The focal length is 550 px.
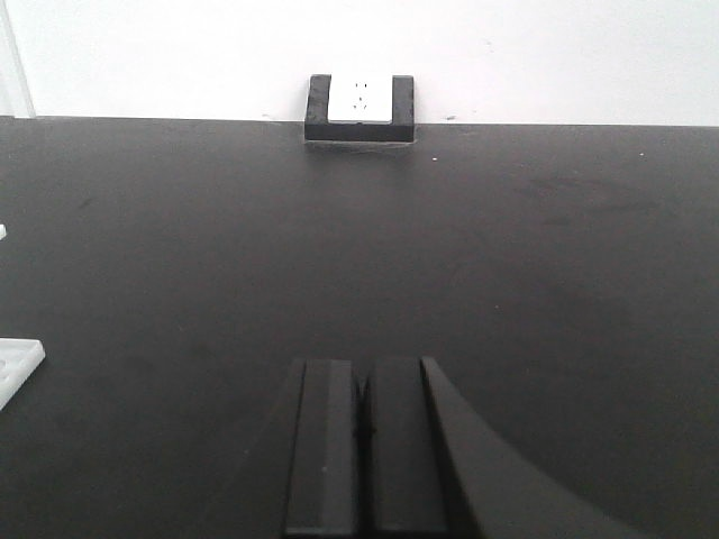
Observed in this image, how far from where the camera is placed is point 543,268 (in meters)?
0.460

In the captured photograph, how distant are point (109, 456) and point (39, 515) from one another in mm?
40

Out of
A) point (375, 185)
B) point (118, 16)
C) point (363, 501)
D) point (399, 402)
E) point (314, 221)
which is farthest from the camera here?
point (118, 16)

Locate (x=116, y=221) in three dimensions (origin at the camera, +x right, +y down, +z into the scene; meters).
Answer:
(-0.234, -0.028, 0.539)

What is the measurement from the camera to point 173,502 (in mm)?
271

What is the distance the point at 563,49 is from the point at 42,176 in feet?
2.227

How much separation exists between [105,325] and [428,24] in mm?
580

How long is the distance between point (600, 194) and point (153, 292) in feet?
1.484

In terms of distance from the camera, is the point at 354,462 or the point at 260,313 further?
the point at 260,313

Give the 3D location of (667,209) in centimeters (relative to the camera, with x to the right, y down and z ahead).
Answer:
(30.7, -4.1, 56.0)

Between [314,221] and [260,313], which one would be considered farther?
[314,221]

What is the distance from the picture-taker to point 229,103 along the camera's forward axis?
828mm

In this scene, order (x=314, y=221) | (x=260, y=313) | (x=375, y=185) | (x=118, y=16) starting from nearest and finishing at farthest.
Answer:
(x=260, y=313) < (x=314, y=221) < (x=375, y=185) < (x=118, y=16)

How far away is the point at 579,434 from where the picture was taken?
0.307 meters

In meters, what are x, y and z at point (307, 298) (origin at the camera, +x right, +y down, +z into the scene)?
(-0.040, 0.036, 0.424)

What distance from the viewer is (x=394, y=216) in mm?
550

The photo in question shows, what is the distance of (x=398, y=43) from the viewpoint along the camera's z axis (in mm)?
772

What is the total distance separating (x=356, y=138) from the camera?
0.746m

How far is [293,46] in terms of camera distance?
0.783m

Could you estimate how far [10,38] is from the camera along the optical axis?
79.3 cm

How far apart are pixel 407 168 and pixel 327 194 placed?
0.392 ft

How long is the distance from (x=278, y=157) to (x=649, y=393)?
1.622 feet

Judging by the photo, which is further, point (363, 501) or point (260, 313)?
point (260, 313)
